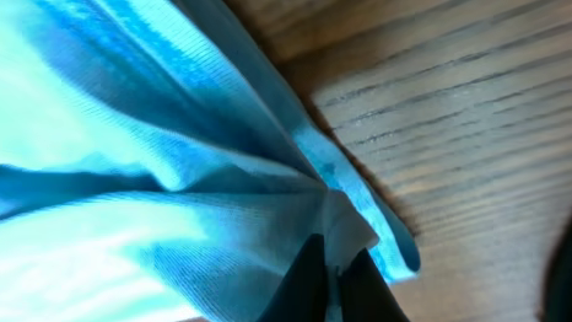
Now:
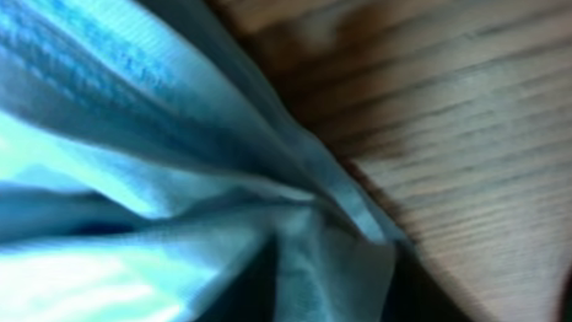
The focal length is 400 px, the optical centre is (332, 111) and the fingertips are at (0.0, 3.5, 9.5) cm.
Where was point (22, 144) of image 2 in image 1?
[97, 133]
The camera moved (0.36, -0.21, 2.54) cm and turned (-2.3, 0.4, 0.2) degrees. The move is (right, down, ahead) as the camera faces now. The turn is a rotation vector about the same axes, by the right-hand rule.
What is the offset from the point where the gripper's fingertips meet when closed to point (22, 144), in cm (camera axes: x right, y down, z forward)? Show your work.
Match in image 1: (97, 133)
Lens distortion: small
With the camera's turn undone = (97, 133) rotated by (2.3, -0.4, -0.2) degrees = (94, 118)
Shift in x = 94 − 22 = 72 px
Pixels from centre = 94 − 332 = -238 px
Depth = (focal length × move right − pixels from centre × move ahead) ÷ shift = (400 × 0.36 − (-238) × 2.54) ÷ 72 = (144 − (-604.52)) ÷ 72 = 748.52 ÷ 72 = 10.4 cm
Right of the camera = (x − centre x) × depth ÷ focal length = (22 − 332) × 10.4 ÷ 400 = -8.1 cm
Down from the camera = (y − centre y) × depth ÷ focal length = (144 − 111) × 10.4 ÷ 400 = 0.9 cm
From the fingertips = (right, down, depth) − fingertips = (-8.1, 0.9, 10.4) − (0.0, 3.5, 9.5) = (-8.1, -2.6, 0.9) cm
If I closed now, would that point be between the fingertips? no
